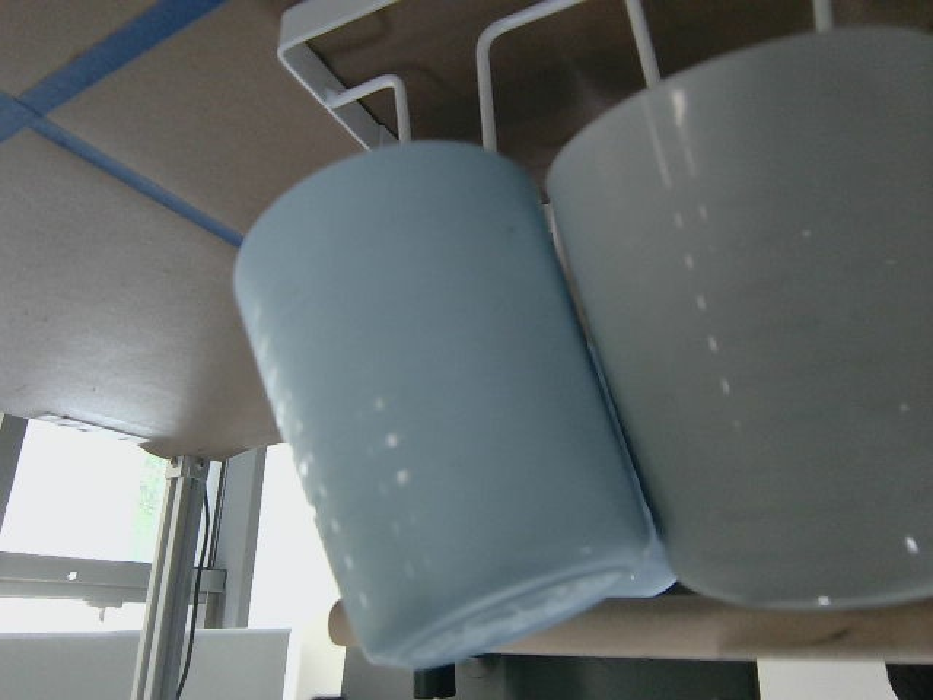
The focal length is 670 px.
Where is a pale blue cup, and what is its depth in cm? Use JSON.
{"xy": [438, 393], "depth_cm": 12.2}
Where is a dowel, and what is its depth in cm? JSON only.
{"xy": [758, 629], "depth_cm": 14.2}
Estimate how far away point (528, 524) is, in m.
0.116
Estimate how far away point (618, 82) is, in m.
0.224
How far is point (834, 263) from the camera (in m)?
0.099
